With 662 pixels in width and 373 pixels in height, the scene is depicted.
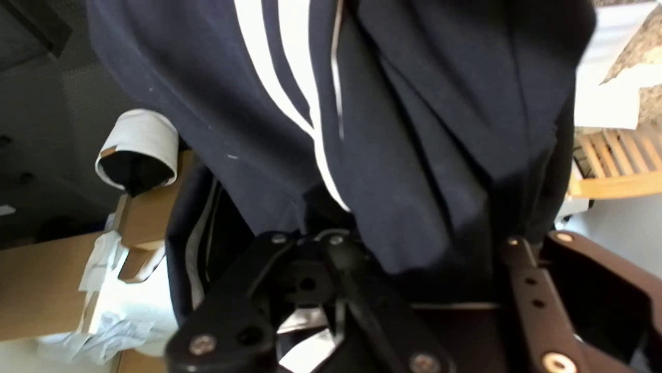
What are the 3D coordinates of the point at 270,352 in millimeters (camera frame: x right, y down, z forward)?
(-14, 38, 87)

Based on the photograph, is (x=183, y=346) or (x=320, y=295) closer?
(x=183, y=346)

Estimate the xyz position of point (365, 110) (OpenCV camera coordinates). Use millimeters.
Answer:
(8, -20, 99)

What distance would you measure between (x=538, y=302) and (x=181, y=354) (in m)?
0.08

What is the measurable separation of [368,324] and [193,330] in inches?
1.56

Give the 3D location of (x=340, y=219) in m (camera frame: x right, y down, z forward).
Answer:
(0.003, 0.012, 0.146)

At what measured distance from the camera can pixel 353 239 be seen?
0.418ft

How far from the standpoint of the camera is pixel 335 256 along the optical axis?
4.64 inches

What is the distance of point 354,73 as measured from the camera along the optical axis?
9.7 cm

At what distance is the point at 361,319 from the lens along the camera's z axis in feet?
0.29

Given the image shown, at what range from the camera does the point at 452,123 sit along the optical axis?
10.2 cm

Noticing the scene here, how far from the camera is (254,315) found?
91 millimetres

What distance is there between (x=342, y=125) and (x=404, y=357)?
0.06 metres

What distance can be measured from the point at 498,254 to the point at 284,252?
0.06m

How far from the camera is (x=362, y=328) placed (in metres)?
0.09

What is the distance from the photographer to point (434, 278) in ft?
0.35

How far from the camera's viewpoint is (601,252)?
0.393ft

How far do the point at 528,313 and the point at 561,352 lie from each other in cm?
1.3

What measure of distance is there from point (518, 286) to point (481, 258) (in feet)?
0.04
